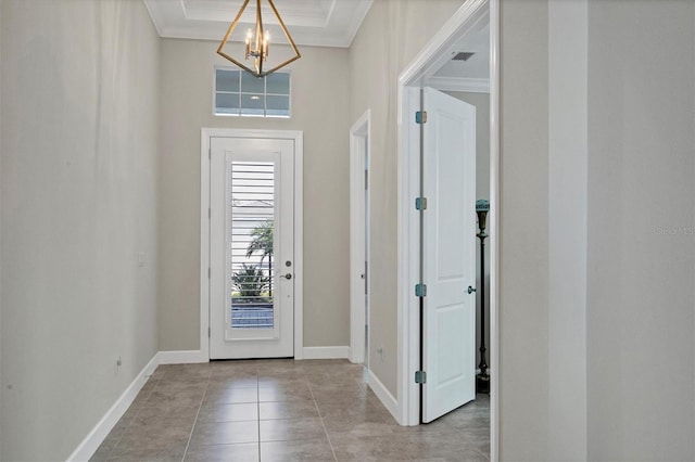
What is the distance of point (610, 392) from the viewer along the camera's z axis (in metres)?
1.56

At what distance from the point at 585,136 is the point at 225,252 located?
426cm

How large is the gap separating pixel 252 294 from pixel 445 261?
2.45m

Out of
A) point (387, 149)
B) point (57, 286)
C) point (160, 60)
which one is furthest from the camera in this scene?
point (160, 60)

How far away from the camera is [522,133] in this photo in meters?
1.98

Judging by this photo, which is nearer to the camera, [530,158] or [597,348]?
[597,348]

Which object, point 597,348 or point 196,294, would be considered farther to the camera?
point 196,294

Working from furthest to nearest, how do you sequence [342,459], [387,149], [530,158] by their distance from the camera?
1. [387,149]
2. [342,459]
3. [530,158]

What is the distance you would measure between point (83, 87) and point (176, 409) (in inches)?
91.9

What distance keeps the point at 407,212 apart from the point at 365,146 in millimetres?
2111

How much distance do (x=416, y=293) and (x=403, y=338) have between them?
1.06ft

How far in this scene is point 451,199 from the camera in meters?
3.69

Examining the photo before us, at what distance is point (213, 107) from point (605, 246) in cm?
460

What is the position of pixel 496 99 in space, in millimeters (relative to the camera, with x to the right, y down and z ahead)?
(612, -540, 2150)

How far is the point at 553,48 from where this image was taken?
177 cm

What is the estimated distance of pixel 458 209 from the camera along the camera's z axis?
12.3ft

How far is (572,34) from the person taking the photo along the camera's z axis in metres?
1.70

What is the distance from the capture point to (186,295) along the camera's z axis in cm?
533

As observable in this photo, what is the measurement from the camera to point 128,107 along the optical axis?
399 centimetres

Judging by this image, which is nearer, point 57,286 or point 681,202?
point 681,202

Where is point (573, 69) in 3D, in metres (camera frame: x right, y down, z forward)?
(0.73, -0.52, 1.69)

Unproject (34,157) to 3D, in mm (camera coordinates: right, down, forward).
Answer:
(-1362, -319, 2283)

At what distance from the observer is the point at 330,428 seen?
349cm
